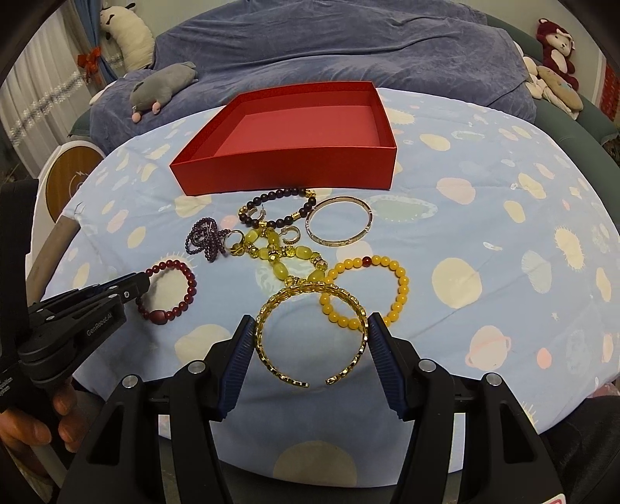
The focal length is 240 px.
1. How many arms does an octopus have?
An octopus has eight arms.
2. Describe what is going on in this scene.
Several bracelets and other pieces of jewelry are spread out on a covered table in front of an empty red box. Two black gripper fingers are around a gold open bangle, and another black gripper is near a dark red beaded bracelet on the left. A sofa with a grey-blue cover and some stuffed toys is in the background.
3. What's the additional depth of the surface at x=391, y=139 compared with the surface at x=230, y=437?
3 inches.
4. From where this photo was taken, how far away is the surface at x=465, y=104?
It's about 14 inches away.
5. From this vantage point, how far off is the red box at x=295, y=140?
Looks like 12 inches.
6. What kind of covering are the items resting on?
A light blue patterned tablecloth
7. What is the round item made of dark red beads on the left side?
It is a beaded bracelet.
